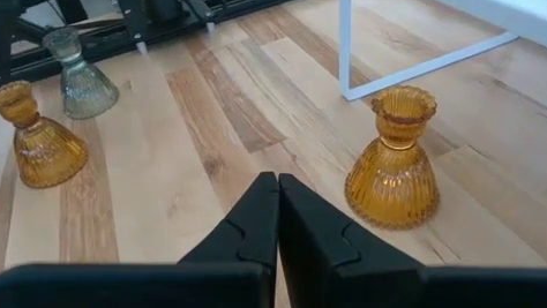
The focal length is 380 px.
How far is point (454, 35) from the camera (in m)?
0.448
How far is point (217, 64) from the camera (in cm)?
48.1
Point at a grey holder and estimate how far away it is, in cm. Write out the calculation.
Position in the image: (85, 82)
Opposite edges: (68, 28), (95, 116)
Span in pixels = sqrt((95 - 68)^2 + (116 - 28)^2) = 92 px
Actual span: about 10.3 cm
Distance from the camera = focal length * actual span / span in pixels = 380 * 10.3 / 92 = 42.5 cm
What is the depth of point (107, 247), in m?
0.292
